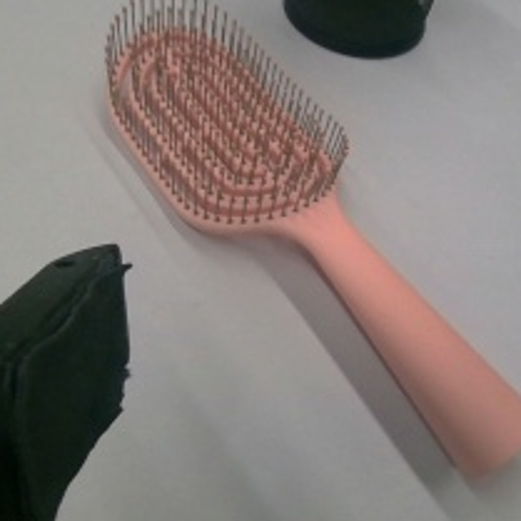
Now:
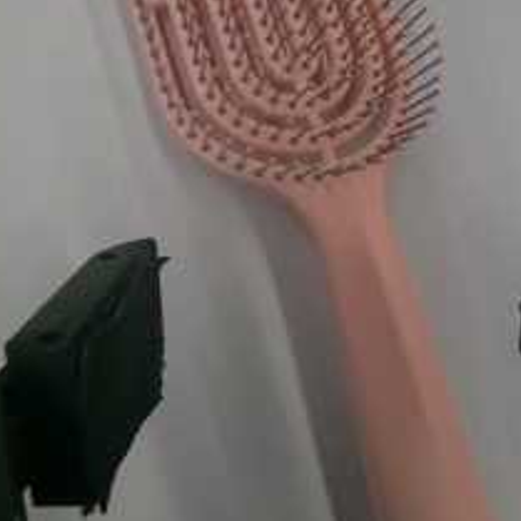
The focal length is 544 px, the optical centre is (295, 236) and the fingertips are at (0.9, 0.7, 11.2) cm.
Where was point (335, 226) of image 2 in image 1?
[319, 233]
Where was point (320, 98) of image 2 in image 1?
[279, 174]
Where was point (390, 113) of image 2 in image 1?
[324, 169]
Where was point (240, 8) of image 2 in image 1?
[213, 146]
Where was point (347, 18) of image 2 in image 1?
[278, 135]
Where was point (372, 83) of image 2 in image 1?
[306, 158]
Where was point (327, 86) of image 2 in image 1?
[280, 168]
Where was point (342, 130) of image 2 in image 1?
[300, 185]
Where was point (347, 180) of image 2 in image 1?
[314, 207]
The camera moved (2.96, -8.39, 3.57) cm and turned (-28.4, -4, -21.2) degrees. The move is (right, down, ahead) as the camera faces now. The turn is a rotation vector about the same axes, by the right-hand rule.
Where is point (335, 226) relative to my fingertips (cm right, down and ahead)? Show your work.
In image 1: (319, 233)
Lens distortion: small
With the camera's turn undone = (319, 233) rotated by (28.4, 4, 21.2) degrees = (417, -37)
Shift in y = -37 - 226 = -263 px
Pixels from centre = -37 - 236 = -273 px
Depth = (focal length × move down - pixels from centre × move ahead) / shift = (544 × (-8.39) - (-273) × 3.57) / (-263) = (-4564.16 - (-974.61)) / (-263) = -3589.55 / (-263) = 13.6 cm
Right of the camera = (x - centre x) × depth / focal length = (335 - 295) × 13.6 / 544 = 1.0 cm
Down from the camera = (y - centre y) × depth / focal length = (226 - 236) × 13.6 / 544 = -0.2 cm
Offset = (right, down, depth) - fingertips = (1.0, -0.2, 13.6) - (0.9, 0.7, 11.2) = (0.1, -0.9, 2.4) cm
Between the fingers? no
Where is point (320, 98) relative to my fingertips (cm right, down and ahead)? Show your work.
In image 1: (279, 174)
Lens distortion: small
With the camera's turn undone = (279, 174) rotated by (28.4, 4, 21.2) degrees = (404, -131)
Shift in y = -131 - 98 = -229 px
Pixels from centre = -131 - 236 = -367 px
Depth = (focal length × move down - pixels from centre × move ahead) / shift = (544 × (-8.39) - (-367) × 3.57) / (-229) = (-4564.16 - (-1310.19)) / (-229) = -3253.97 / (-229) = 14.2 cm
Right of the camera = (x - centre x) × depth / focal length = (320 - 295) × 14.2 / 544 = 0.7 cm
Down from the camera = (y - centre y) × depth / focal length = (98 - 236) × 14.2 / 544 = -3.6 cm
Offset = (right, down, depth) - fingertips = (0.7, -3.6, 14.2) - (0.9, 0.7, 11.2) = (-0.2, -4.3, 3.0) cm
Between the fingers? no
